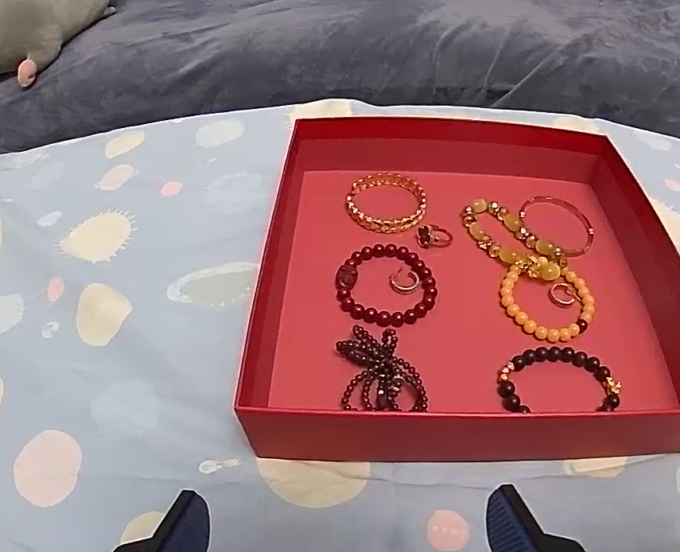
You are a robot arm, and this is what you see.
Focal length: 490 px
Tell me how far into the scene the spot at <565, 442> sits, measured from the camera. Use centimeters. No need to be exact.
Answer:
It's about 20 cm away.
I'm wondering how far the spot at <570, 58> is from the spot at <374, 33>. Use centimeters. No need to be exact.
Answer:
36 cm
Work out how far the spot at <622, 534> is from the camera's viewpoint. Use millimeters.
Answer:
It's roughly 182 mm from the lens.
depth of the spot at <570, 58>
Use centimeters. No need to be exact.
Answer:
Estimated at 78 cm.
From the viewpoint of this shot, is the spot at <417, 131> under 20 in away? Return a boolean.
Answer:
True
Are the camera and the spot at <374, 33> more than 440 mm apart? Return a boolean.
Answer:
True
